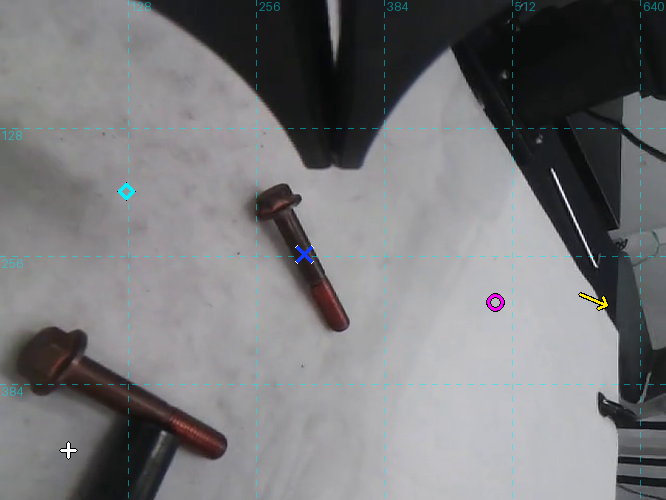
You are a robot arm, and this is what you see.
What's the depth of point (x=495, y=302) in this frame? approx. 380 millimetres
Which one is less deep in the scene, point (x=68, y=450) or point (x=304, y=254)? point (x=68, y=450)
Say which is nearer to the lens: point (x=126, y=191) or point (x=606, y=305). point (x=126, y=191)
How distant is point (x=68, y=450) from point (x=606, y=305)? approx. 582 millimetres
